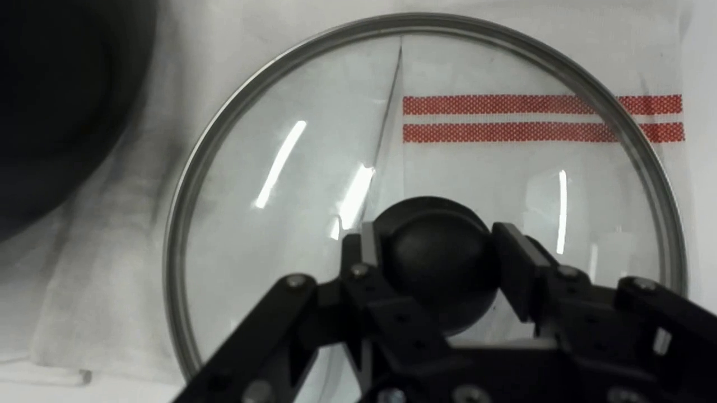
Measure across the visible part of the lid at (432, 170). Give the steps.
Real size ≈ 25.5 cm
Edges: (170, 216), (669, 130)
Size in pixels = √((669 − 170)² + (216 − 130)²) = 506 px
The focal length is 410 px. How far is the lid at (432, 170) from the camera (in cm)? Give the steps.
Depth = focal length × real size / size in pixels = 410 × 25.5 / 506 = 20.7 cm
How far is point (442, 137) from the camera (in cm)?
21.3
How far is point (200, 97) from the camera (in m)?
0.217
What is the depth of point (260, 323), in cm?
10.0
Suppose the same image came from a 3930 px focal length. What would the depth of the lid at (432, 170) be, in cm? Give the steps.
Depth = focal length × real size / size in pixels = 3930 × 25.5 / 506 = 198.1 cm
